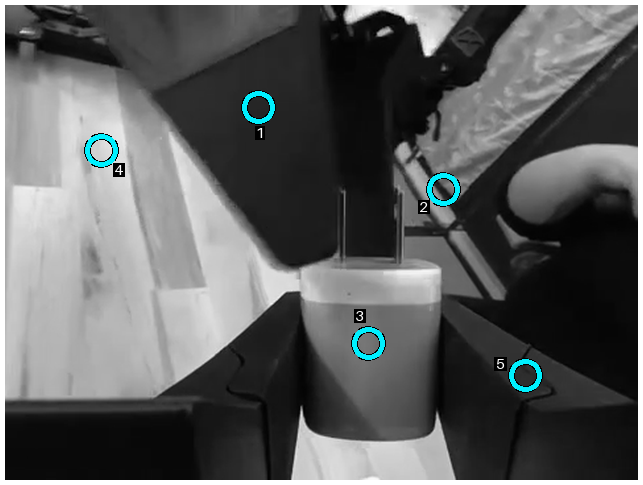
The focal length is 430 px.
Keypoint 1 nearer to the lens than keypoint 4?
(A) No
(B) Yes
(B)
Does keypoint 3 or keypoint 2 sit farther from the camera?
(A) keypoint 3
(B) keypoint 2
(B)
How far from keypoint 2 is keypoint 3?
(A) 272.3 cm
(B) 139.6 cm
(A)
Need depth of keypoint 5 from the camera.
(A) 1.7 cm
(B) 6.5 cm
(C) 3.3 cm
(B)
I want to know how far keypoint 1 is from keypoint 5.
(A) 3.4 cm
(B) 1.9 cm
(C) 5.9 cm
(C)
